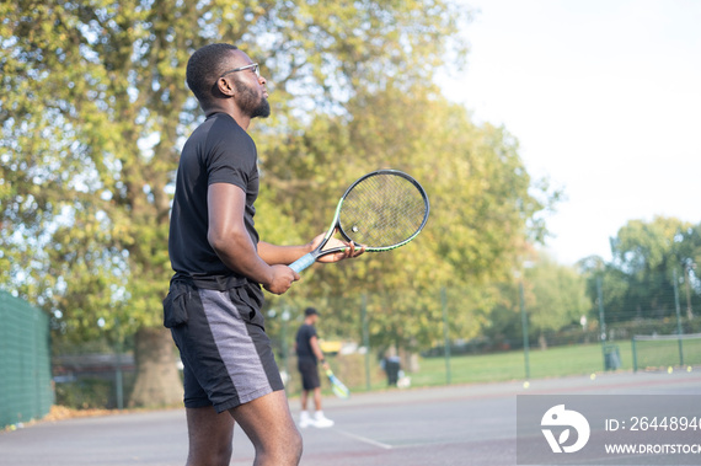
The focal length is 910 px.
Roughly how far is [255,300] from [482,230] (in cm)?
3670

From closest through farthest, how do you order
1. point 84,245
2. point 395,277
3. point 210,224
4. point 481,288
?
point 210,224 → point 84,245 → point 395,277 → point 481,288

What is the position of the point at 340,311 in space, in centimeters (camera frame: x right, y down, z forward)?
(-30, 229, 2651)

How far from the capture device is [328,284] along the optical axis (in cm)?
2694

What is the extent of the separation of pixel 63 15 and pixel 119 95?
222 centimetres

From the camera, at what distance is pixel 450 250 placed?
90.8 ft

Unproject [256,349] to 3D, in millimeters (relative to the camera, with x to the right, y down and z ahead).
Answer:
(-344, 428, 3333)

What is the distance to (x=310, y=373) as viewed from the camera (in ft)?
46.7

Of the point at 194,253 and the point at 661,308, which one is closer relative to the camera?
the point at 194,253

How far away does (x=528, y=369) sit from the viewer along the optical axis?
27.0 m

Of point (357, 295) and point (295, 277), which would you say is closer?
point (295, 277)

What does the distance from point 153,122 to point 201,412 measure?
54.4 ft

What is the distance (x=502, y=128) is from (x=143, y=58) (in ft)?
101

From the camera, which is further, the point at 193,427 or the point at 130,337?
the point at 130,337

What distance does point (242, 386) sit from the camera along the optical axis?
3242 mm

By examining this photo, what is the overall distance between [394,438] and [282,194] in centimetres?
1421

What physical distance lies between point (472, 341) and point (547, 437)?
1903 cm

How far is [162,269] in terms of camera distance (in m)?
21.4

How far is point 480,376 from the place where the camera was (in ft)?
90.8

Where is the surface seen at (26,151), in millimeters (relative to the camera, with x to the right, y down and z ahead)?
(-6703, -1680, 18757)

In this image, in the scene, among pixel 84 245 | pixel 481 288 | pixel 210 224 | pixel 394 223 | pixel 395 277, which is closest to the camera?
pixel 210 224

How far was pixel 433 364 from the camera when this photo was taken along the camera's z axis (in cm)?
2862

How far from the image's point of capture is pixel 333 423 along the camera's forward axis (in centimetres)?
1422
